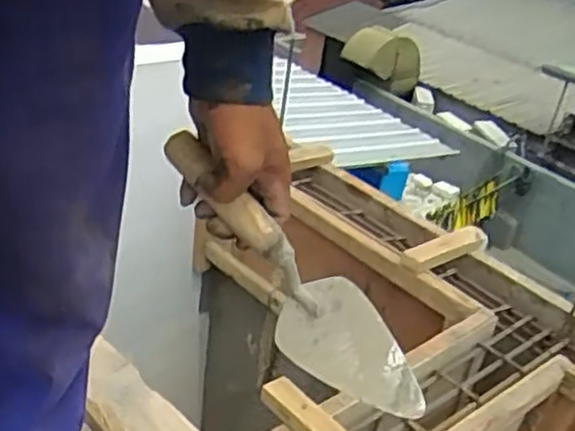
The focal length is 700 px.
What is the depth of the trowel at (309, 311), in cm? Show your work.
Edge pixels: (165, 156), (424, 399)
Actual size ≈ 28.9 cm
Apparent size = √((424 - 165)² + (399 - 156)²) = 355 px
Distance = focal length × actual size / apparent size = 700 × 28.9 / 355 = 57.0 cm
